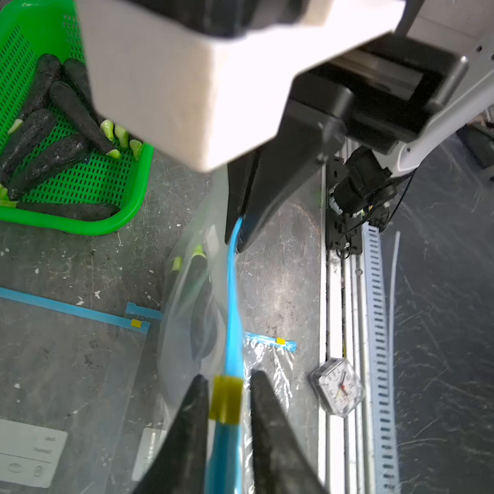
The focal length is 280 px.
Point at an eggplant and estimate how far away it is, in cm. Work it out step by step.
Location: (66, 100)
Edges: (52, 83), (116, 157)
Size in pixels = √((116 - 52)² + (157 - 83)²) = 98 px
True size ≈ 15.3 cm
Distance from the camera = focal length × true size / size in pixels = 280 × 15.3 / 98 = 43.7 cm
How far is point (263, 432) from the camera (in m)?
0.068
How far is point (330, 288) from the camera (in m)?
0.486
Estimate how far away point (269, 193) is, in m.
0.138
